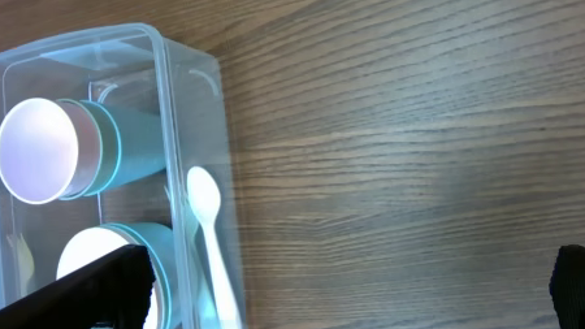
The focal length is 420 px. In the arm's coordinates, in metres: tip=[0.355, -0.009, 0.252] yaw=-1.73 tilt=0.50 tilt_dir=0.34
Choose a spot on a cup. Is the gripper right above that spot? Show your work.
Cup: at (47, 144)
Where the gripper would land: (428, 161)
Error right in the image ≈ -0.256 m
Error up in the image ≈ 0.014 m
Image right, in the arm's axes = (cos(yaw), sin(yaw)) = (cos(-1.73), sin(-1.73)) = (-0.159, -0.987)
Image up, in the arm's axes = (-sin(yaw), cos(yaw)) = (0.987, -0.159)
Move = error right × image right + error up × image up = -0.256 × (-0.159, -0.987) + 0.014 × (0.987, -0.159) = (0.055, 0.250) m
New position = tip + move = (0.355, -0.009) + (0.055, 0.250) = (0.410, 0.241) m
Length of the move = √(0.055² + 0.250²) = 0.256 m
Lined up (within 0.02 m)? 0.256 ≥ 0.02, so no
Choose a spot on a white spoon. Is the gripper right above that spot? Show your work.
White spoon: at (203, 190)
Where the gripper would land: (428, 161)
Error right in the image ≈ -0.196 m
Error up in the image ≈ -0.030 m
Image right, in the arm's axes = (cos(yaw), sin(yaw)) = (cos(-1.73), sin(-1.73)) = (-0.159, -0.987)
Image up, in the arm's axes = (-sin(yaw), cos(yaw)) = (0.987, -0.159)
Move = error right × image right + error up × image up = -0.196 × (-0.159, -0.987) + (-0.030) × (0.987, -0.159) = (0.002, 0.198) m
New position = tip + move = (0.355, -0.009) + (0.002, 0.198) = (0.357, 0.189) m
Length of the move = √(0.002² + 0.198²) = 0.198 m
Lined up (within 0.02 m)? 0.198 ≥ 0.02, so no
